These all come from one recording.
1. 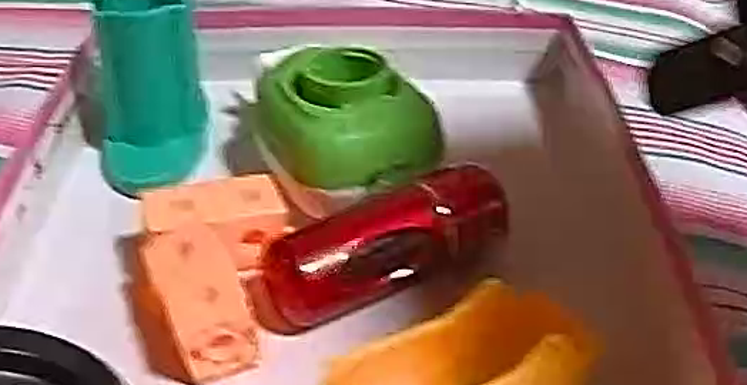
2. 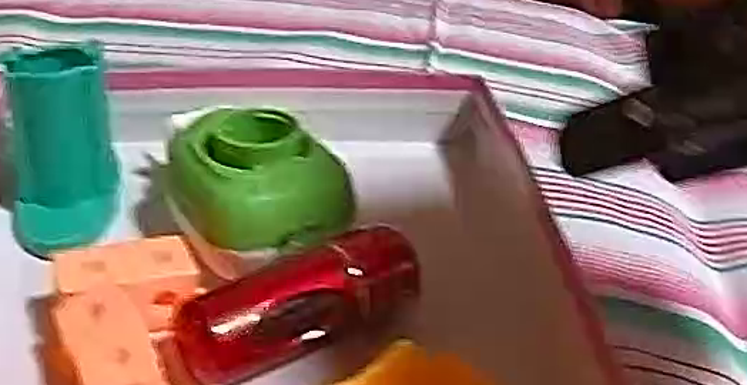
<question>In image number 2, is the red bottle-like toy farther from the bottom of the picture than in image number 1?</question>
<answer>no</answer>
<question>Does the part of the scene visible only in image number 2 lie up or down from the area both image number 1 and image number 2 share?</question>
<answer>up</answer>
